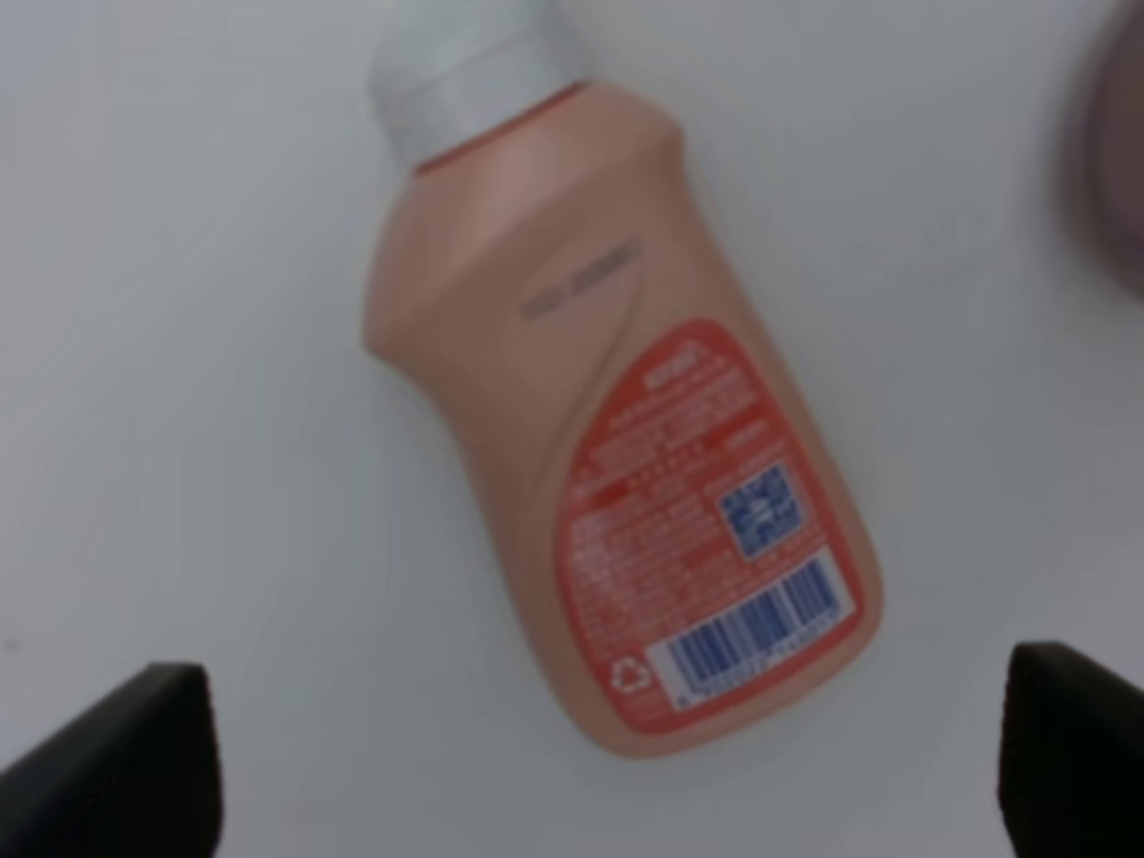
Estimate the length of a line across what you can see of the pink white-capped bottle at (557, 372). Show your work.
Physical size: about 4.6 cm
Opposite edges: (450, 422), (738, 289)
Size in pixels = sqrt((738 - 450)^2 + (422 - 289)^2) = 317 px
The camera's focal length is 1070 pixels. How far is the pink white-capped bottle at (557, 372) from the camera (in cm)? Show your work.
Depth = focal length * physical size / size in pixels = 1070 * 4.6 / 317 = 15.5 cm
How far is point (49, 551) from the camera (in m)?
0.177
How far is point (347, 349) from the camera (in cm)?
17.5
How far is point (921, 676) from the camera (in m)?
0.216
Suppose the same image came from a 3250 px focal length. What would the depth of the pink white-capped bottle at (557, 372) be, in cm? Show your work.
Depth = focal length * physical size / size in pixels = 3250 * 4.6 / 317 = 47.2 cm
